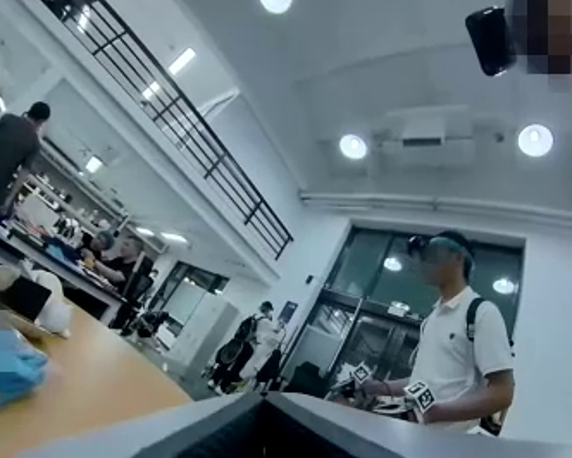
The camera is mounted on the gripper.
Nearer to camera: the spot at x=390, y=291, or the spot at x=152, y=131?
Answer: Should be the spot at x=152, y=131.
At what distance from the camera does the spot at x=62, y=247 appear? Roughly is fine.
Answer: Its depth is about 1.2 m.
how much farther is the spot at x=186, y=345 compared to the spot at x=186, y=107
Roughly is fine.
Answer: Something like 0.7 m.
